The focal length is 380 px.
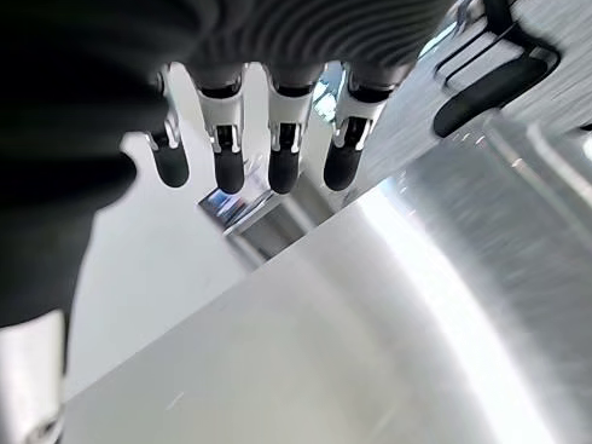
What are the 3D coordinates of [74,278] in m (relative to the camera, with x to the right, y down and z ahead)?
(-0.037, 0.010, 0.060)

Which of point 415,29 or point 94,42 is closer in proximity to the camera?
point 94,42

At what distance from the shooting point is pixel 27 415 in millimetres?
60

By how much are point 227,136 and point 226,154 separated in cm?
1.4

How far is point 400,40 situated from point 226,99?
8.7cm

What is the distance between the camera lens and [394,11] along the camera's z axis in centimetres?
7.7

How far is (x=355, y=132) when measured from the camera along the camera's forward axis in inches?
6.72

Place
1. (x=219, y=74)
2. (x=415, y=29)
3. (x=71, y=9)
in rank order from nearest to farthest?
(x=71, y=9), (x=415, y=29), (x=219, y=74)

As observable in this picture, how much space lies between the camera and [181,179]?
7.95 inches

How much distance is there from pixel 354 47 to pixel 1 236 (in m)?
0.075

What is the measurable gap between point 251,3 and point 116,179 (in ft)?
0.120

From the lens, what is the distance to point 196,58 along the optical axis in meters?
0.079

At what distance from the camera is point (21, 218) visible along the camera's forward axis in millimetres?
48

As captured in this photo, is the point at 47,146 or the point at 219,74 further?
the point at 219,74

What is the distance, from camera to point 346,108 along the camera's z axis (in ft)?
0.521

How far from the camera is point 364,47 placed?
86 mm

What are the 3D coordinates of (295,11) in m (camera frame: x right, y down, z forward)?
(0.000, -0.037, 0.072)

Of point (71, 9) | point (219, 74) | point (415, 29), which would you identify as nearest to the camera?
point (71, 9)

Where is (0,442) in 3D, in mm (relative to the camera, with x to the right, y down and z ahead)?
(-52, 39, 59)

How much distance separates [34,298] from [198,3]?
51 mm

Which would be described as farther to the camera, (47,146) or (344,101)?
(344,101)

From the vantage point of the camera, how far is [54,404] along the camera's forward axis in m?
0.065
